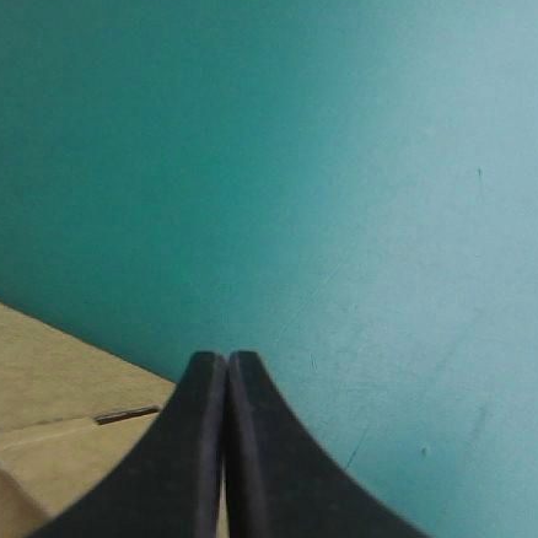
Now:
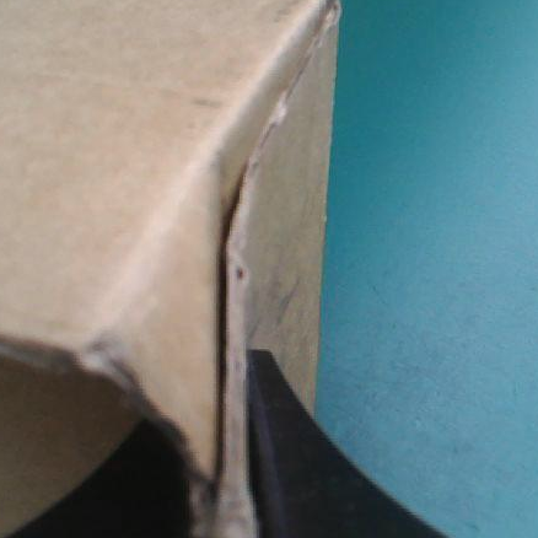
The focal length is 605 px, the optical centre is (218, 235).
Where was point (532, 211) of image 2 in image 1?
[309, 203]
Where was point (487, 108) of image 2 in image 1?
[269, 113]
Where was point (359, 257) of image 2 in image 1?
[185, 274]
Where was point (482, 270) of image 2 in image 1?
[277, 264]
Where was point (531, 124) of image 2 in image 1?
[304, 121]
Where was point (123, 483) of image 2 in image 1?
on the gripper
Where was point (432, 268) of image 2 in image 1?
[241, 271]
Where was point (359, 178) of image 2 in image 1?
[177, 203]
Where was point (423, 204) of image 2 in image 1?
[228, 216]
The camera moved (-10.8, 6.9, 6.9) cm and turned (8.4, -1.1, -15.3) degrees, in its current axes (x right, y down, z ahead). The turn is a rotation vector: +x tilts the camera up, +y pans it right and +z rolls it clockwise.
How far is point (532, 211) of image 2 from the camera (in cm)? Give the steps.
Same point in image 1: (309, 203)
Lens distortion: small
Corrected for the turn = (309, 203) rotated by (-8.4, 1.1, 15.3) degrees = (315, 318)
Disparity in x = 315 - 532 = -217 px
Pixels from centre = 315 - 218 = 97 px
Depth = (focal length × move right - pixels from centre × move ahead) / disparity = (605 × (-10.8) - 97 × 6.9) / (-217) = (-6534 - 669.3) / (-217) = -7203.3 / (-217) = 33.2 cm
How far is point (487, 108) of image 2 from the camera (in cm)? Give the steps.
Same point in image 1: (269, 113)
Lens distortion: small
Corrected for the turn = (269, 113) rotated by (-8.4, 1.1, 15.3) degrees = (298, 221)
Disparity in x = 298 - 487 = -189 px
Pixels from centre = 298 - 218 = 80 px
Depth = (focal length × move right - pixels from centre × move ahead) / disparity = (605 × (-10.8) - 80 × 6.9) / (-189) = (-6534 - 552) / (-189) = -7086 / (-189) = 37.5 cm
